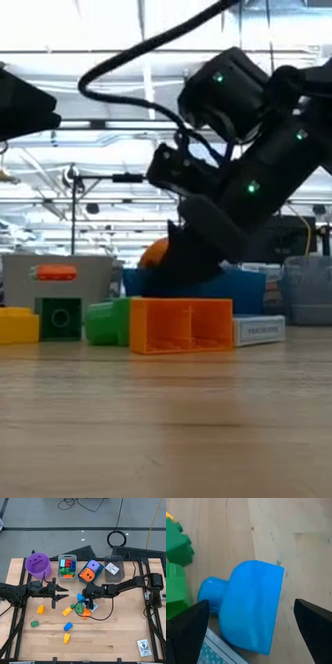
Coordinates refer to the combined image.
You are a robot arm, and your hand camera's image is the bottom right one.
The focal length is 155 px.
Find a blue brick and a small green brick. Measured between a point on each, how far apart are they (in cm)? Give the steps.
Blue brick: pixel (250, 609), depth ≈ 10.2 cm
Small green brick: pixel (173, 542), depth ≈ 12.2 cm
Difference across the image ≈ 7.6 cm
Depth difference = 12.2 − 10.2 = 2.0 cm
Total distance = √(difference across the image² + depth difference²) = √(7.6² + 2.0²) = 7.9 cm
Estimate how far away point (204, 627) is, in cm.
9.2
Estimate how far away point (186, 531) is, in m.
0.165
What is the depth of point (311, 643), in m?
0.084
